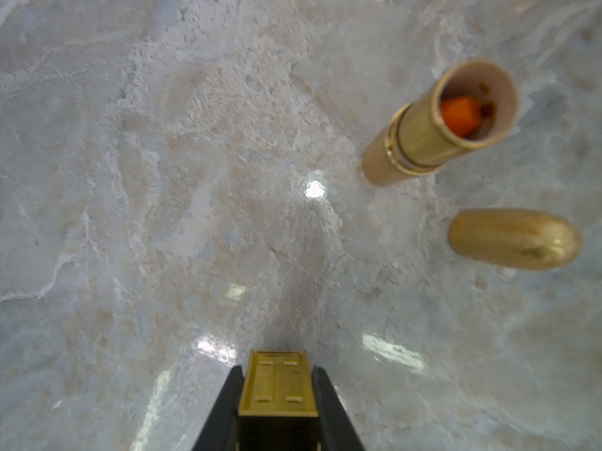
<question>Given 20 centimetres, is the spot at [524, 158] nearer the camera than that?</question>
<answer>Yes</answer>
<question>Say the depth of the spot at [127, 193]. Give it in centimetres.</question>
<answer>11.5 centimetres</answer>
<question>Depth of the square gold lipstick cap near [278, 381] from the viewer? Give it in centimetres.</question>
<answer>7.7 centimetres</answer>
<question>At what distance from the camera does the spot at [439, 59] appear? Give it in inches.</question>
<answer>4.5 inches</answer>
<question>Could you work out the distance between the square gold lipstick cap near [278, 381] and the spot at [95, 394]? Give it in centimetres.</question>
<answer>10.2 centimetres</answer>
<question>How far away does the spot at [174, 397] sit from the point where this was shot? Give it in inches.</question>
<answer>4.6 inches</answer>
